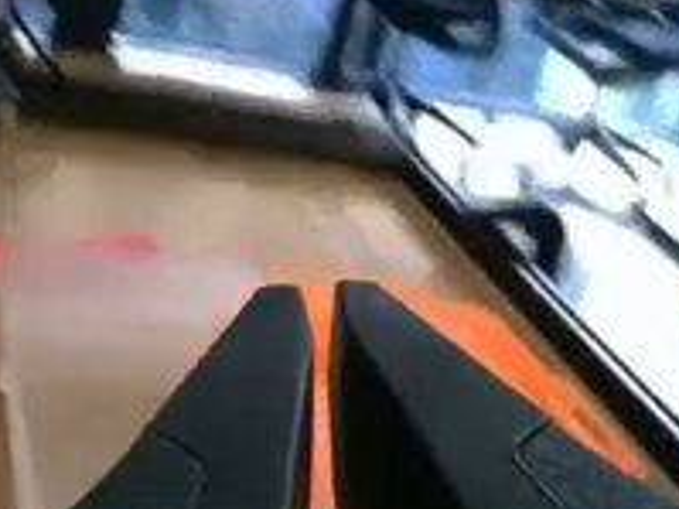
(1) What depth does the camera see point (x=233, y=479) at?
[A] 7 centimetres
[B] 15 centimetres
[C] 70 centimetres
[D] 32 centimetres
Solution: A
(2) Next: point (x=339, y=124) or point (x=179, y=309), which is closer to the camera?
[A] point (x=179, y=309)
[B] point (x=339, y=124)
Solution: A
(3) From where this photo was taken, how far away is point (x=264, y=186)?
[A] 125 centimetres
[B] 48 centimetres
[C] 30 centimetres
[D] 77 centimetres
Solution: D
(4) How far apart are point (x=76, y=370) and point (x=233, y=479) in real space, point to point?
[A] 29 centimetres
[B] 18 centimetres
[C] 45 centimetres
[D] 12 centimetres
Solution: C
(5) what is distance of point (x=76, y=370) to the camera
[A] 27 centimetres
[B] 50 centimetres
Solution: B
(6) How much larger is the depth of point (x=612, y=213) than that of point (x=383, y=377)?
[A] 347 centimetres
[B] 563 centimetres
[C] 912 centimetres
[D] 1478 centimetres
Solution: A
